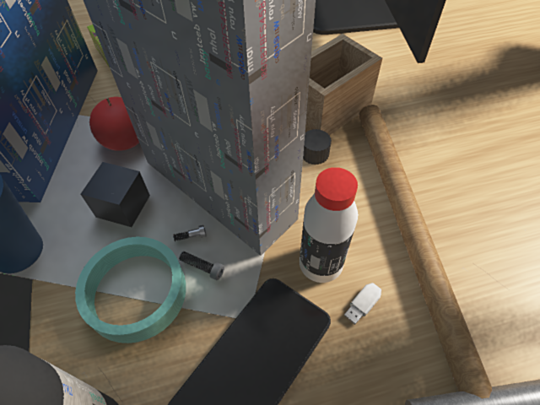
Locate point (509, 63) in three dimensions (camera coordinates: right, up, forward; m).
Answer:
(0.323, 0.187, 0.567)

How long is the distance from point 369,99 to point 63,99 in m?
0.359

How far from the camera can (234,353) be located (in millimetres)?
351

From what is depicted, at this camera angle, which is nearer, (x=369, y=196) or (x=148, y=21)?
(x=148, y=21)

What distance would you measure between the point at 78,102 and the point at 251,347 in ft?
1.206

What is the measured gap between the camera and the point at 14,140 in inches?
15.78

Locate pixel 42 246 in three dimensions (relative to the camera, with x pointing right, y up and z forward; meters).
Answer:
(-0.225, -0.044, 0.416)

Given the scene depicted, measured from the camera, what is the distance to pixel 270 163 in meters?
0.310

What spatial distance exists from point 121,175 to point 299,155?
185 mm

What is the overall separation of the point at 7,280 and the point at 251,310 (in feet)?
4.085

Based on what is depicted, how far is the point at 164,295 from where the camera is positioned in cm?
38.7

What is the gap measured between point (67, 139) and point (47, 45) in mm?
105

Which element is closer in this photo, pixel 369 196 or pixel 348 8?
pixel 369 196

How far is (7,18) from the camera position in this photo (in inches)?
15.11

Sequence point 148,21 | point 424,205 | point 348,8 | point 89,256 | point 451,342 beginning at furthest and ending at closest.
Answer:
point 348,8 → point 424,205 → point 89,256 → point 451,342 → point 148,21

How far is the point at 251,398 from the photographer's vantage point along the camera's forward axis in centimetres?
33.1

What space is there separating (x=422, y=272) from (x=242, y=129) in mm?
216

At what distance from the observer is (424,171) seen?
18.34 inches

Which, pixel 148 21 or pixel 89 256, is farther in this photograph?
pixel 89 256

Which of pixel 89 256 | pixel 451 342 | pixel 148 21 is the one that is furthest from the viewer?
pixel 89 256

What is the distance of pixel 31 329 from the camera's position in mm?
372

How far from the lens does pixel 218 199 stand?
390 millimetres

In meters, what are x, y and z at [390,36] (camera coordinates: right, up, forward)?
(0.173, 0.238, 0.604)
